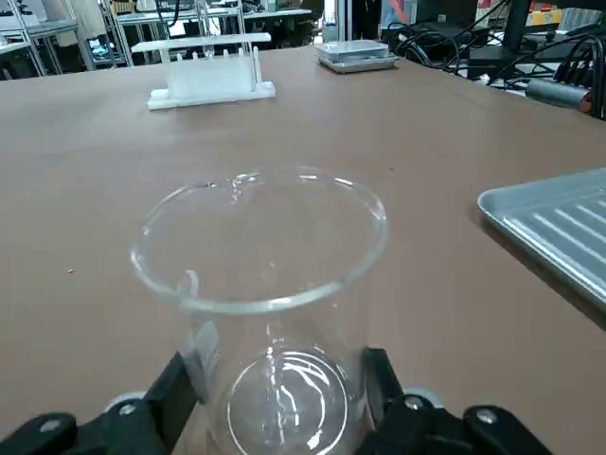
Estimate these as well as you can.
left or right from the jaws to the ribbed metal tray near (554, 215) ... right
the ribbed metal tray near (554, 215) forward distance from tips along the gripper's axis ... 0.130 meters
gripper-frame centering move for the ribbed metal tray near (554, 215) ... right 0.199 meters and up 0.050 meters
